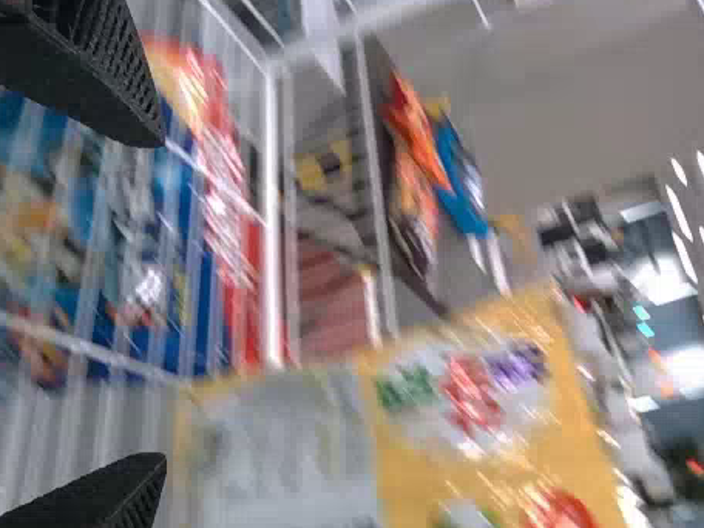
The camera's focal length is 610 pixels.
**depth from camera for the spot at (212, 425)
Report lengths in millimetres. A rough figure will do. Tell me briefly.**
Roughly 341 millimeters.

**By how much does the camera's distance to the spot at (439, 210) exceed its distance to the spot at (201, 323) in millimetres? A rough figure will do. Tell me briefly.**
The spot at (439, 210) sits 1208 millimeters further back.

**Does the spot at (639, 96) lie farther from the camera than the spot at (263, 301)? (Y/N)**
Y.

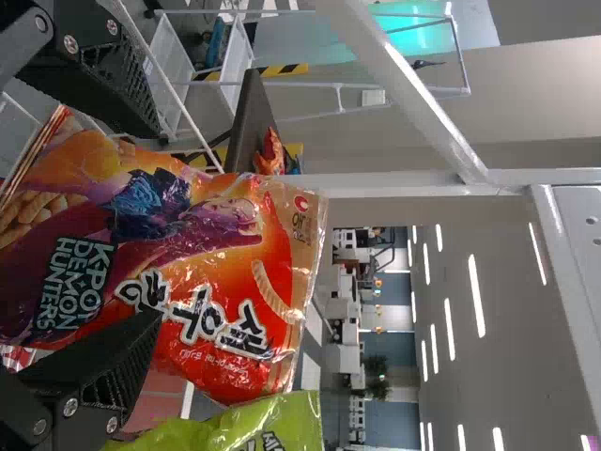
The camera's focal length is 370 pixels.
**depth from camera for the spot at (103, 239)
Report lengths in millimetres. A rough figure will do. Tell me briefly.**
Roughly 196 millimeters.

**By how much does the camera's distance to the spot at (306, 19) exceed its distance to the spot at (100, 173) in millimetres? A rough figure will do. Tell me briefly.**
The spot at (306, 19) sits 2125 millimeters further back.

**Does the spot at (239, 106) lie farther from the camera than the spot at (155, 156)? (Y/N)**
Y.

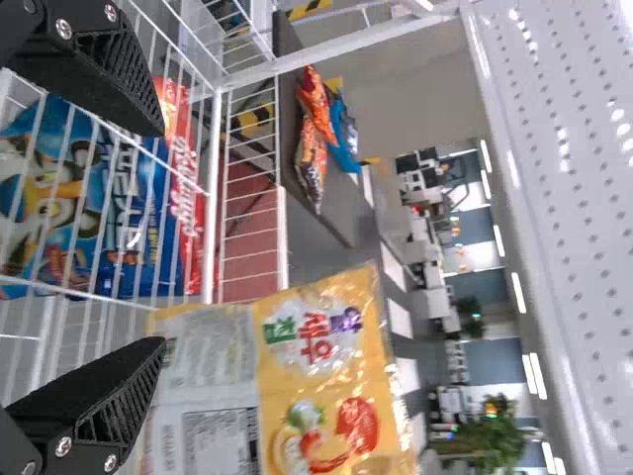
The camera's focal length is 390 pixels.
**depth from camera for the spot at (184, 169)
Report lengths in millimetres. A rough figure will do. Tell me briefly.**
Roughly 481 millimeters.

**By how much does the camera's distance to the spot at (457, 436) exceed its distance to the spot at (388, 139) in millimetres? A rough figure will do. Tell me briefly.**
The spot at (457, 436) sits 3857 millimeters further back.

**Does the spot at (402, 147) lie farther from the camera than the spot at (587, 55)? (Y/N)**
Y.

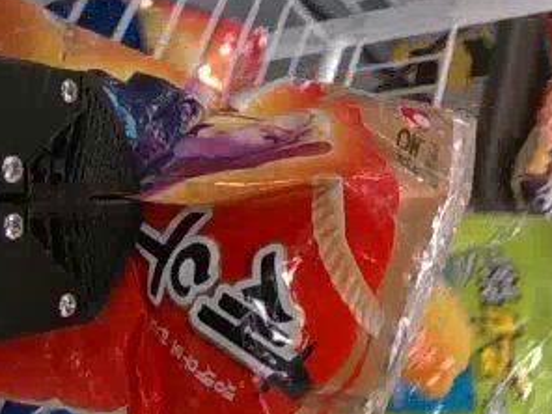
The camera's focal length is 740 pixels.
**depth from camera for the spot at (400, 400)
Report lengths in millimetres. A rough figure will do. Tell me briefly.**
Roughly 307 millimeters.

**By how much does the camera's distance to the spot at (495, 151) exceed its distance to the spot at (291, 196) in millimetres? A rough figure will do. Tell me briefly.**
The spot at (495, 151) sits 935 millimeters further back.

**Does the spot at (275, 267) lie farther from the camera than the spot at (228, 43)? (Y/N)**
N.

